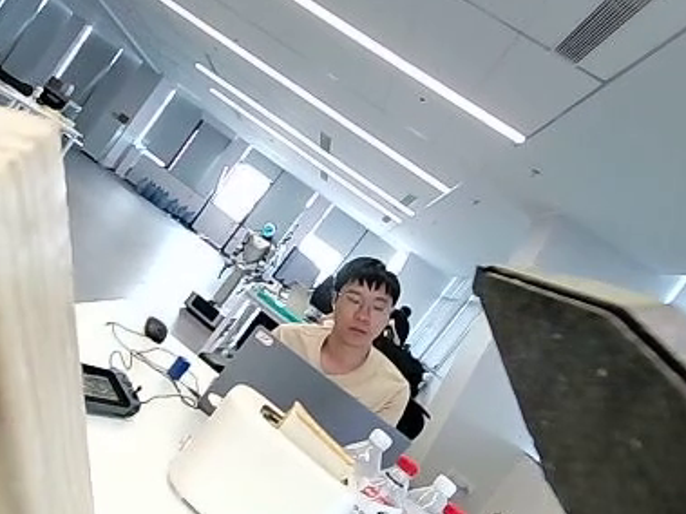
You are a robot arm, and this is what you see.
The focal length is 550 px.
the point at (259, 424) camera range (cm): 72.2
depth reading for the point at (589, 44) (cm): 286.7
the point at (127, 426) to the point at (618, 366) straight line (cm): 81.2
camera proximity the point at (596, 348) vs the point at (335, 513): point at (596, 348)
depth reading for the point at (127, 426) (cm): 76.8
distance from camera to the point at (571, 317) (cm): 8.3
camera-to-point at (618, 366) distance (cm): 7.7
